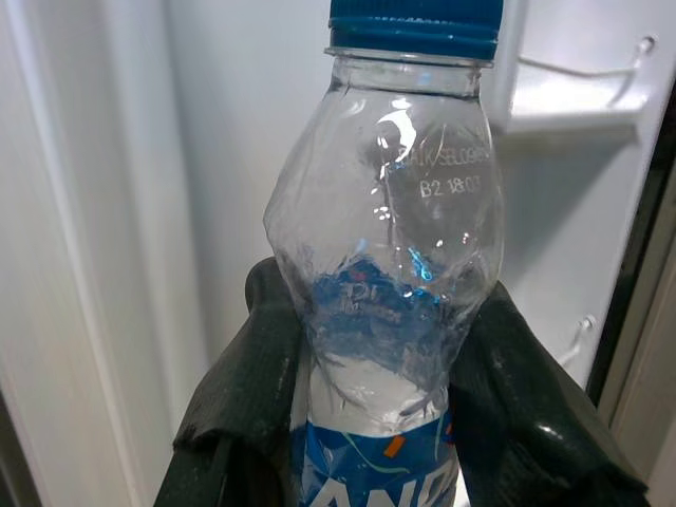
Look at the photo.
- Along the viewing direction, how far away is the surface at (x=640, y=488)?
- I'd say 6.0 cm.
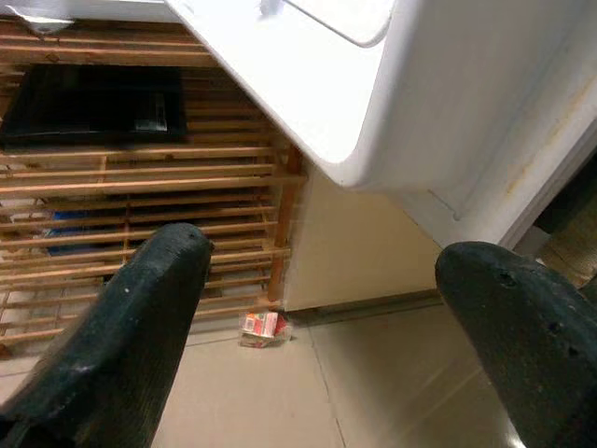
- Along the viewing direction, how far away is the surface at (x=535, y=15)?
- I'd say 12.6 cm.
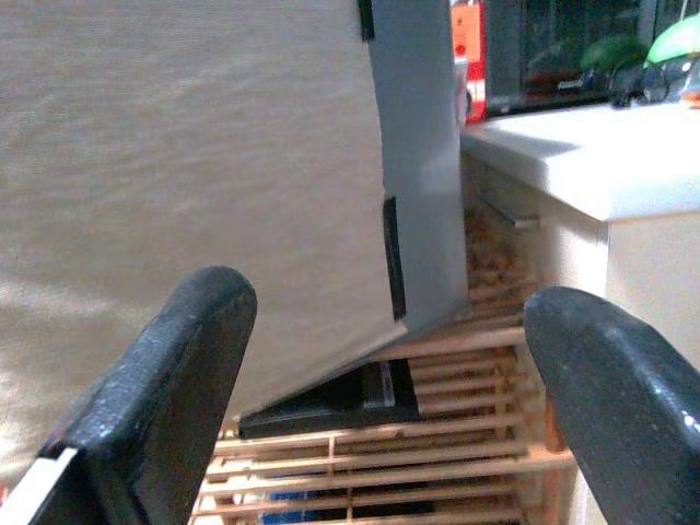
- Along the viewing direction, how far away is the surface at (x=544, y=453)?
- I'd say 55.0 cm.
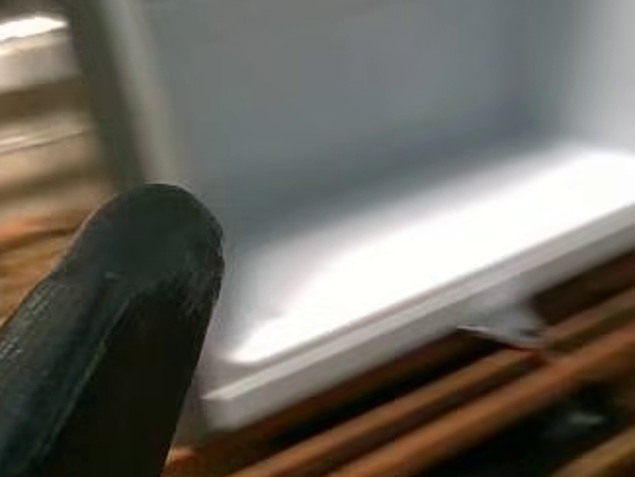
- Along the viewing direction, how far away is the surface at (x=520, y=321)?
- I'd say 50.9 cm.
